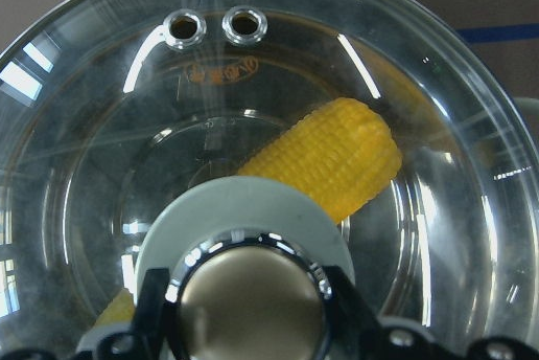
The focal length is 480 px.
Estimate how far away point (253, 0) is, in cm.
20.4
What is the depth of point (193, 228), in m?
0.154
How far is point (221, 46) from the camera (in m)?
0.236
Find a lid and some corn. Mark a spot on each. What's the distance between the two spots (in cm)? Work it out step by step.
Lid: pixel (60, 117), depth ≈ 22.8 cm
Corn: pixel (337, 156), depth ≈ 22.4 cm
Offset in the image plane ≈ 13.1 cm
Depth offset = 22.8 − 22.4 = 0.4 cm
Straight-line distance = √(offset in the image plane² + depth offset²) = √(13.1² + 0.4²) = 13.1 cm
